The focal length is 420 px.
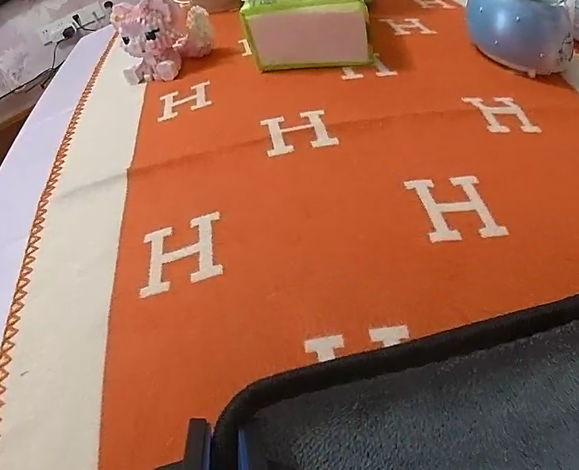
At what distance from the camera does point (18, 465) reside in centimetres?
14.5

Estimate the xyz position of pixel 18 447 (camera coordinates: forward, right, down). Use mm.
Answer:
(152, -132, 100)

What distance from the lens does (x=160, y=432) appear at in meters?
0.152

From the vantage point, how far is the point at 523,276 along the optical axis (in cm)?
17.8

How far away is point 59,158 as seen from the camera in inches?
12.56

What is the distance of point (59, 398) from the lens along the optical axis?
0.551 ft

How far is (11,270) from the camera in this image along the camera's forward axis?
9.34 inches

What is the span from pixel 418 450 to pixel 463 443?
0.017 meters

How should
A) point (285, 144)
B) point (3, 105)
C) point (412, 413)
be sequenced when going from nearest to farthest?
point (412, 413) → point (285, 144) → point (3, 105)

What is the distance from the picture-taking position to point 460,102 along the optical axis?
0.278m

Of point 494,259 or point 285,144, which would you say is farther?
point 285,144

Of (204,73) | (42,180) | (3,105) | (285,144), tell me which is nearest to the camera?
(285,144)

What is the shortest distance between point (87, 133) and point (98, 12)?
1.741 m

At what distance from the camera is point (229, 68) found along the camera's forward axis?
361 millimetres

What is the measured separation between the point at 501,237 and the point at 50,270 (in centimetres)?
26.0

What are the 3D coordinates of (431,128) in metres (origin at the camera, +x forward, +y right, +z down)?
(0.259, 0.094, -0.073)

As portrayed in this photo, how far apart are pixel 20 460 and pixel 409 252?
216 mm

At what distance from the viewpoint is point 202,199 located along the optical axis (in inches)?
9.56

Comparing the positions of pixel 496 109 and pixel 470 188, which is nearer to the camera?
pixel 470 188

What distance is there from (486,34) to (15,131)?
188.8 cm

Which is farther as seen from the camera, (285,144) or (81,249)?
(285,144)

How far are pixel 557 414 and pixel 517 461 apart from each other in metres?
0.026

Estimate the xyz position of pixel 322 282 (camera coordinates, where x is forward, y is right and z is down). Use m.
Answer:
(0.191, 0.015, 0.021)
